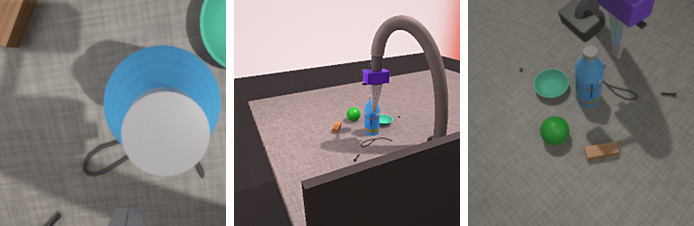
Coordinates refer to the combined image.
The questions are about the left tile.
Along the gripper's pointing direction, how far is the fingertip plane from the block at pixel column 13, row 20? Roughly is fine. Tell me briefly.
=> Approximately 10 centimetres.
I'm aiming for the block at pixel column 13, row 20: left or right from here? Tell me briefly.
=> Left, that's it.
